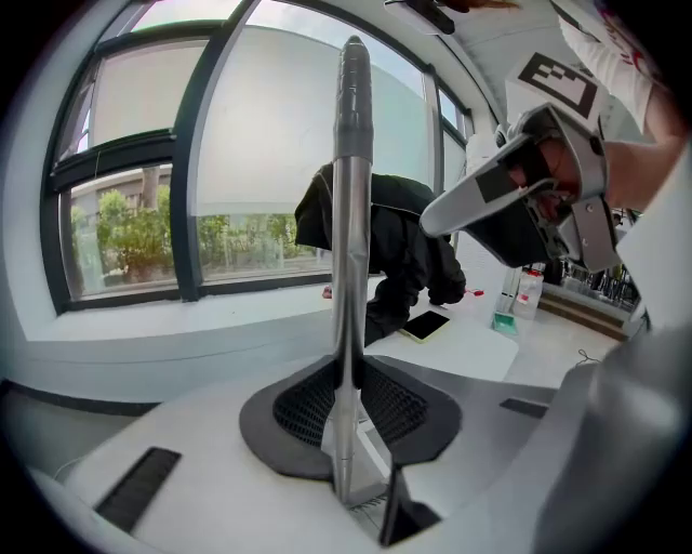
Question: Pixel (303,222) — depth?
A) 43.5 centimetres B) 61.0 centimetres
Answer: A) 43.5 centimetres

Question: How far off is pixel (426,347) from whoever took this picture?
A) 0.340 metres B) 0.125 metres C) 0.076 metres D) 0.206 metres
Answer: A) 0.340 metres

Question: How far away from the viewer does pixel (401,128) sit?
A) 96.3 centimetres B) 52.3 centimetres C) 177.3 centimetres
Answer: A) 96.3 centimetres

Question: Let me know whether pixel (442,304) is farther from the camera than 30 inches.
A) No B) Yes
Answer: A) No

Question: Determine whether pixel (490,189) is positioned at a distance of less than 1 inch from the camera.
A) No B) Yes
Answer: A) No

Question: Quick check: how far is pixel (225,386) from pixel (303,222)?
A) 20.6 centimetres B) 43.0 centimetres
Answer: B) 43.0 centimetres

